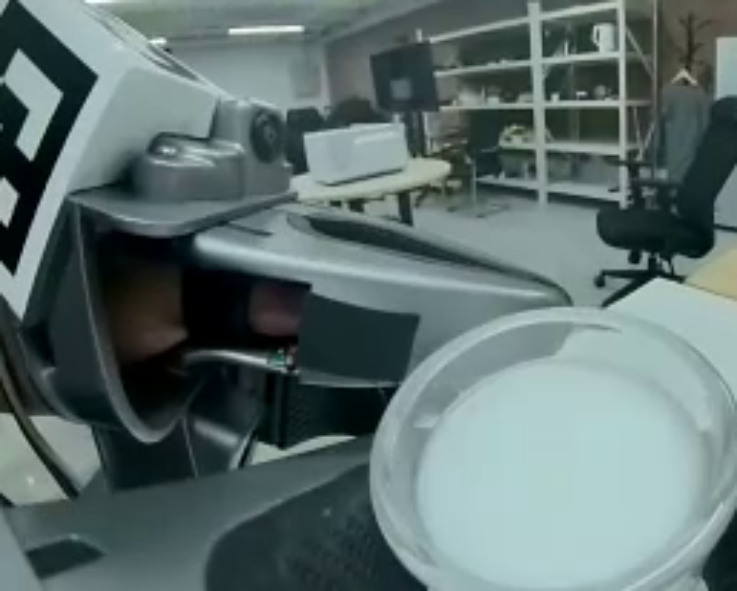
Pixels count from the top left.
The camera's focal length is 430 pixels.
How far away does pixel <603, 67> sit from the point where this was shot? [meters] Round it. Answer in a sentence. The estimated depth of pixel <603, 67> from the camera is 3.3 meters.
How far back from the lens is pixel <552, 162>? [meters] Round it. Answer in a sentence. The camera sees pixel <552, 162> at a depth of 4.2 meters.
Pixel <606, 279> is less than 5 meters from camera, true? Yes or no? yes
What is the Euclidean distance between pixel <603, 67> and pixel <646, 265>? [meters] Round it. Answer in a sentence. Taking depth into account, pixel <603, 67> and pixel <646, 265> are 2.5 meters apart.
